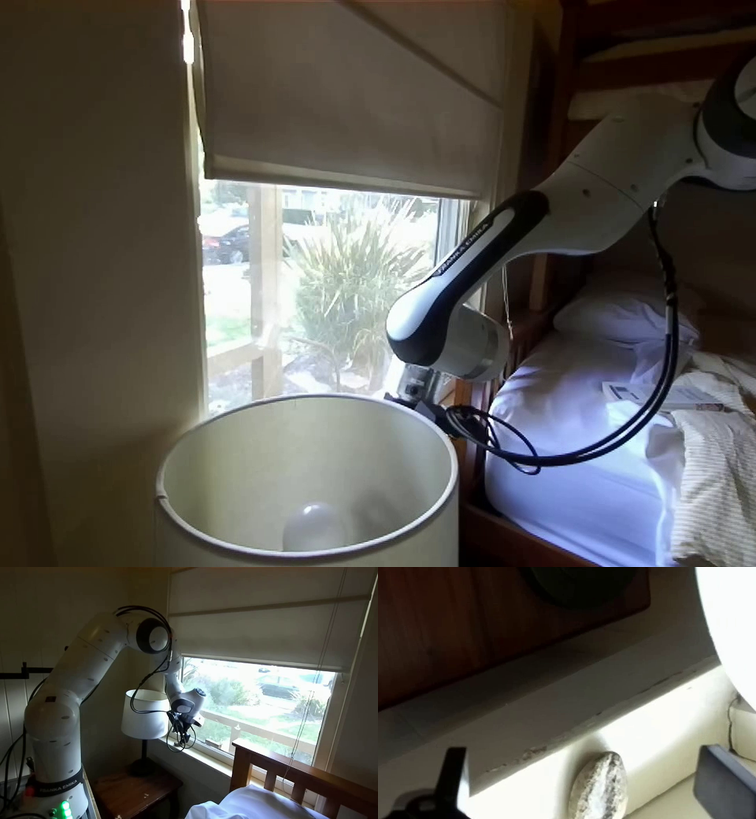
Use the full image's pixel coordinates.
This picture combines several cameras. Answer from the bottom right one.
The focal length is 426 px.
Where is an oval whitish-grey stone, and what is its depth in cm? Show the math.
Location: (598, 794)
Edges: (569, 794), (627, 794)
Span in the image = 627 - 569 = 58 px
True span: about 3.9 cm
Distance from the camera = focal length * true span / span in the image = 426 * 3.9 / 58 = 28.6 cm
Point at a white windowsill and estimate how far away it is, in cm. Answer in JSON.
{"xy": [531, 799], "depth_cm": 28.1}
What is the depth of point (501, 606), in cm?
44.4
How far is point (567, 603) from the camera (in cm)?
45.1
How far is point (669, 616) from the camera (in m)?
0.571
